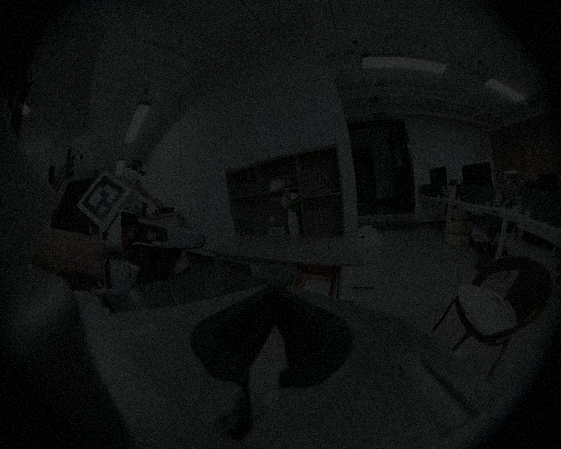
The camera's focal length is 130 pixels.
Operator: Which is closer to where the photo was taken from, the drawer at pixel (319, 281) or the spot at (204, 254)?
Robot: The drawer at pixel (319, 281).
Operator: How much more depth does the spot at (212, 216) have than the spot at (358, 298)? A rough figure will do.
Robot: 35 centimetres.
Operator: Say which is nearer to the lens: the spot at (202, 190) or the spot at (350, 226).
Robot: The spot at (350, 226).
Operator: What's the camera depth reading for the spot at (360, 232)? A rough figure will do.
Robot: 124 centimetres.
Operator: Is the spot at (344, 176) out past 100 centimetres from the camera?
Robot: No.
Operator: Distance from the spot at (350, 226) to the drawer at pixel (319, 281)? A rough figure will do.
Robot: 47 centimetres.
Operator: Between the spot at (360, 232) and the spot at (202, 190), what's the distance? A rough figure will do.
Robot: 181 centimetres.
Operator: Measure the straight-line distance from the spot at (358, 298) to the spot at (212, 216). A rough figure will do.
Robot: 175 centimetres.
